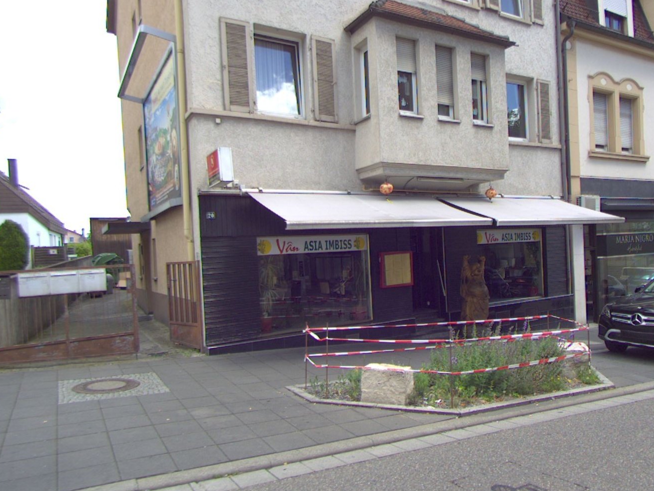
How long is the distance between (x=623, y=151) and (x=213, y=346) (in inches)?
518

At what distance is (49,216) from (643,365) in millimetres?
42999

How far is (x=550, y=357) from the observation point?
6413 mm

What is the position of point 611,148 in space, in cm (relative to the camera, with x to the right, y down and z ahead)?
(850, -277, 1440)

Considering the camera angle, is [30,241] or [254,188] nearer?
[254,188]

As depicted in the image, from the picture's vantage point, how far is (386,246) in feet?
33.7

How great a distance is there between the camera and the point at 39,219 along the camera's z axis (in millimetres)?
36890

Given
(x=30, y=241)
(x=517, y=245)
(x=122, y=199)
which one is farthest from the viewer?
(x=30, y=241)

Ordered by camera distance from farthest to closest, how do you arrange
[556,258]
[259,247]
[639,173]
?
[639,173], [556,258], [259,247]

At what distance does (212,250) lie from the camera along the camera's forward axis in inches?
335

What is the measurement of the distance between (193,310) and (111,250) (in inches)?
593

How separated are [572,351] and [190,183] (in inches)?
261

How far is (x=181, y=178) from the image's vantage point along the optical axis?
8.80 m

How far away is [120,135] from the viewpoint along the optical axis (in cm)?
1694

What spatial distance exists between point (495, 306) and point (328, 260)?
4.86 metres

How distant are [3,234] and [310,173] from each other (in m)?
31.8

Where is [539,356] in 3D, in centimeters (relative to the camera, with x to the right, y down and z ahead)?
(278, 139, 627)

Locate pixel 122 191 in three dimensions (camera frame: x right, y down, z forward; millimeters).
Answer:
(-6917, -1732, 17105)

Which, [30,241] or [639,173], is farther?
[30,241]

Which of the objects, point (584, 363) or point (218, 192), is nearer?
point (584, 363)

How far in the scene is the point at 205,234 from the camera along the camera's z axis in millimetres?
8489

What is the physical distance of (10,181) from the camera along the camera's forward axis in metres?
41.9

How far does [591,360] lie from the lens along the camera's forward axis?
8.07 metres
